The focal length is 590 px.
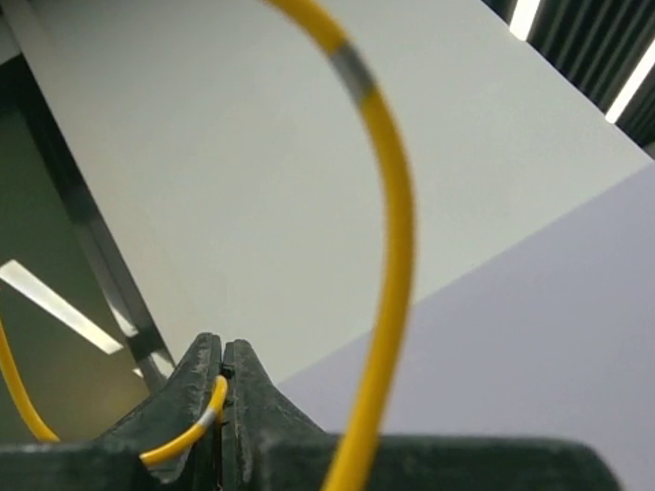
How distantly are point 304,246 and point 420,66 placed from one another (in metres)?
0.454

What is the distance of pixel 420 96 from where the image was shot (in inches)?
47.30

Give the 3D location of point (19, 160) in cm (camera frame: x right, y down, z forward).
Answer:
(-68.8, -19.3, 124.2)

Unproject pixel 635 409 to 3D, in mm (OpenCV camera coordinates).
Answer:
(369, 201, 776)

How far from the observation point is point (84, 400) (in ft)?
3.415

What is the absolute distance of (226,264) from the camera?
3.460 ft

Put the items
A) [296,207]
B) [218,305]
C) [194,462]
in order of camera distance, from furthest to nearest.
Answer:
[296,207], [218,305], [194,462]

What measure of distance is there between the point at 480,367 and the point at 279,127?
607 mm

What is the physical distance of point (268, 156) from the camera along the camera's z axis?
114.3 centimetres

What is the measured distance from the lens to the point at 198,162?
3.770 ft

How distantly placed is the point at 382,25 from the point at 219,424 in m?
1.297

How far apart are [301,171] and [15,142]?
0.676 m

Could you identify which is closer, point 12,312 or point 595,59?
point 12,312

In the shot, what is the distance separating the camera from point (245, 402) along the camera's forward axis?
0.096m

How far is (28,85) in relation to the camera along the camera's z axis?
1.317m

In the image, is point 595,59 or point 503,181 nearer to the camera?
point 503,181

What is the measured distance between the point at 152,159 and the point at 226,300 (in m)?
0.347

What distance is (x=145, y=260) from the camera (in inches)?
42.12

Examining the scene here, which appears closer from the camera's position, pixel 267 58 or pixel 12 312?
pixel 12 312

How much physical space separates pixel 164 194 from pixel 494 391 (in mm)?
685

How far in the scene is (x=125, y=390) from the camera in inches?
41.18

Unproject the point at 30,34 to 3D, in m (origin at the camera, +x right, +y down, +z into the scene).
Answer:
(-0.687, -0.493, 1.301)

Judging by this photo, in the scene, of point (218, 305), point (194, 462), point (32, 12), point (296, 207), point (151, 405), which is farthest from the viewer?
point (32, 12)
